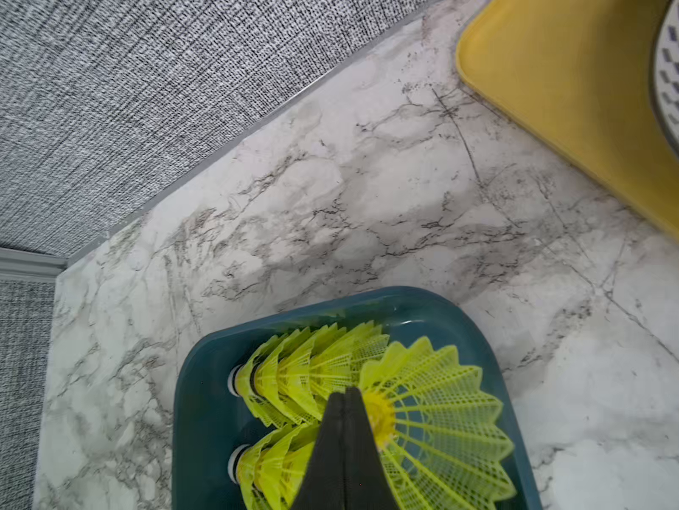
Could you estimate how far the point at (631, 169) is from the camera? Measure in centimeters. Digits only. 17.2
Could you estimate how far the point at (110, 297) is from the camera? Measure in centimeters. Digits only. 44.6
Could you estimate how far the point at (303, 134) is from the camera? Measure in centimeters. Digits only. 31.6
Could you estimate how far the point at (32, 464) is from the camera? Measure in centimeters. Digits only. 49.9
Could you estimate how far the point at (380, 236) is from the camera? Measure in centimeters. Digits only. 25.1
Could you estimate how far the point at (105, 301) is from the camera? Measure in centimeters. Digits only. 45.1
